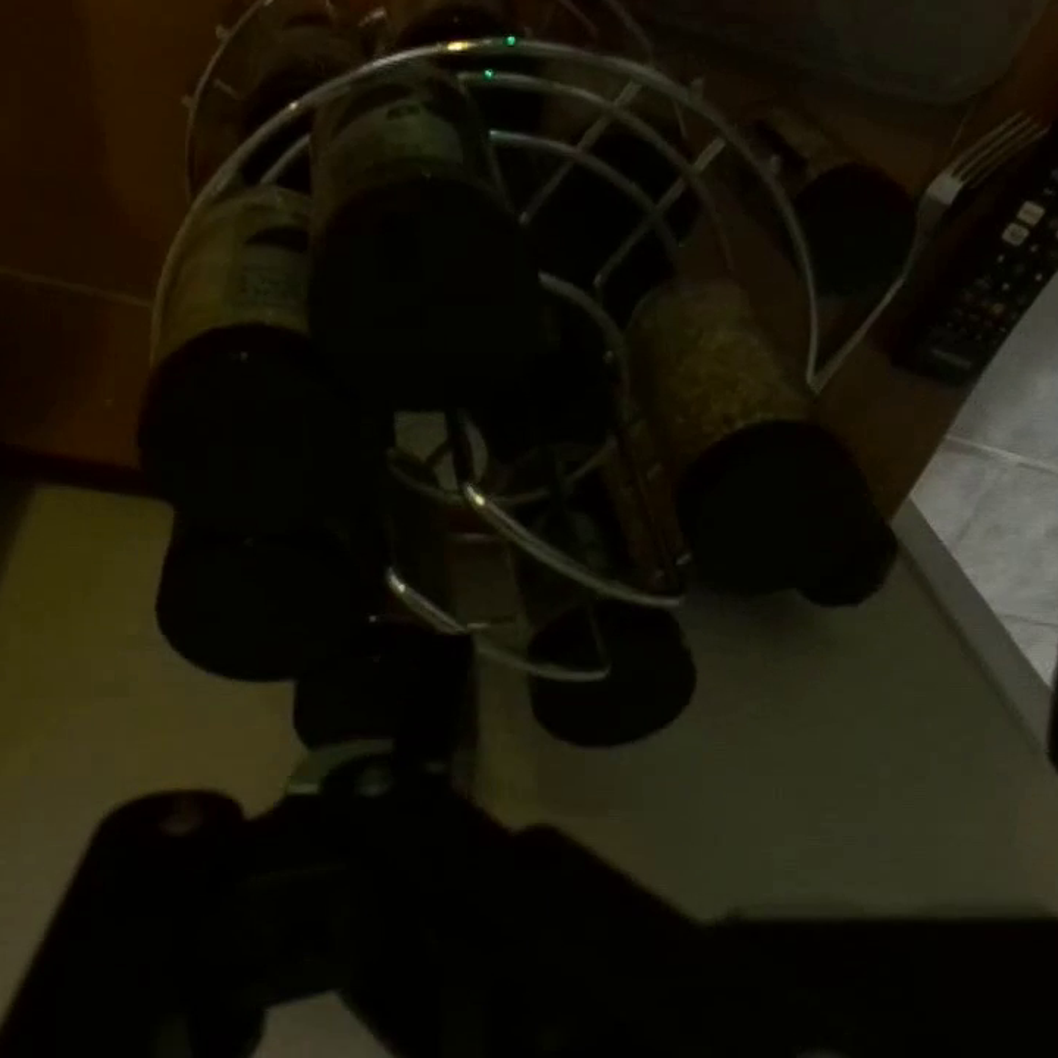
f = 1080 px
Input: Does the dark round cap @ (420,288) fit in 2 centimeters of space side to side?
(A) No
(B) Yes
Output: A
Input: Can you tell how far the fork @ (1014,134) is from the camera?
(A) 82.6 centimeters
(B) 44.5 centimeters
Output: B
